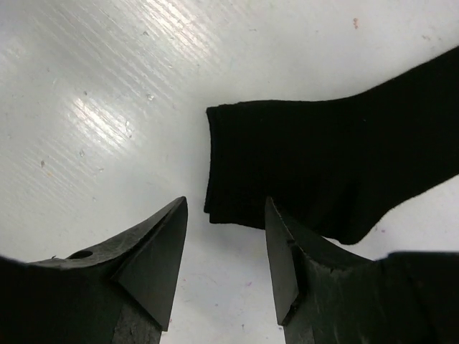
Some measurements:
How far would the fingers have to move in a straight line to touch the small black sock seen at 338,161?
About 82 millimetres
